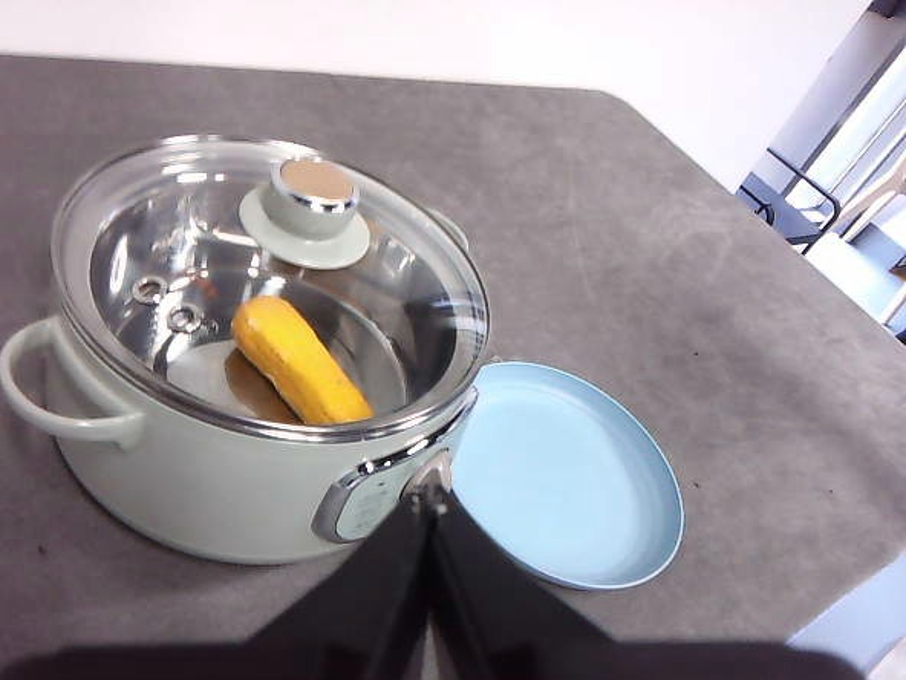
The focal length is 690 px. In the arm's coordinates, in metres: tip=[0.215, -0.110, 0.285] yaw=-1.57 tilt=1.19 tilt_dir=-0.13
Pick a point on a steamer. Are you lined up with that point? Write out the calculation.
Steamer: at (234, 477)
Spot straight below the gripper: below the image
Offset right in the image ≈ -0.040 m
Offset up in the image ≈ 0.124 m
Image right, in the arm's axes = (cos(yaw), sin(yaw)) = (cos(-1.57), sin(-1.57)) = (0.001, -1.000)
Image up, in the arm's axes = (-sin(yaw), cos(yaw)) = (1.000, 0.001)
Move = offset right · image right + offset up · image up = -0.040 · (0.001, -1.000) + 0.124 · (1.000, 0.001) = (0.124, 0.040) m
Goal = tip + move = (0.215, -0.110) + (0.124, 0.040) = (0.339, -0.070) m
Distance to move = √(0.124² + 0.040²) = 0.130 m
Lined up (within 0.02 m)? 0.130 ≥ 0.02, so no
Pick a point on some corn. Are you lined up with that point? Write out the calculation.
Corn: at (297, 363)
Spot straight below the gripper: below the image
Offset right in the image ≈ -0.021 m
Offset up in the image ≈ 0.217 m
Image right, in the arm's axes = (cos(yaw), sin(yaw)) = (cos(-1.57), sin(-1.57)) = (0.001, -1.000)
Image up, in the arm's axes = (-sin(yaw), cos(yaw)) = (1.000, 0.001)
Move = offset right · image right + offset up · image up = -0.021 · (0.001, -1.000) + 0.217 · (1.000, 0.001) = (0.217, 0.021) m
Goal = tip + move = (0.215, -0.110) + (0.217, 0.021) = (0.432, -0.089) m
Distance to move = √(0.217² + 0.021²) = 0.218 m
Lined up (within 0.02 m)? 0.218 ≥ 0.02, so no
